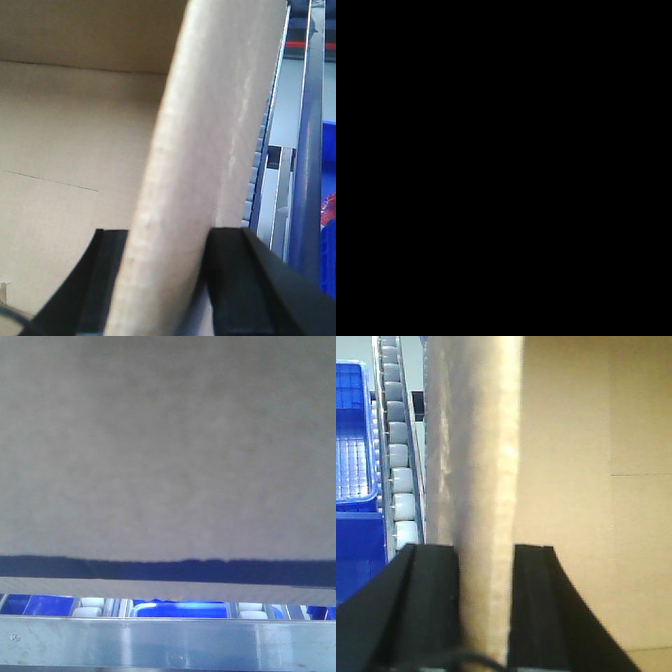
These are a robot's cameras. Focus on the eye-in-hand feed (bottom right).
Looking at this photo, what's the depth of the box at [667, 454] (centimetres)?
36.9

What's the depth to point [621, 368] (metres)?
0.356

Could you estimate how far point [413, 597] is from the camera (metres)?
0.095

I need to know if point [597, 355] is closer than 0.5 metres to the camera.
Yes

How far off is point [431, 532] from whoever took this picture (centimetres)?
17.7

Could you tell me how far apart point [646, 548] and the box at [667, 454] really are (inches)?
2.9

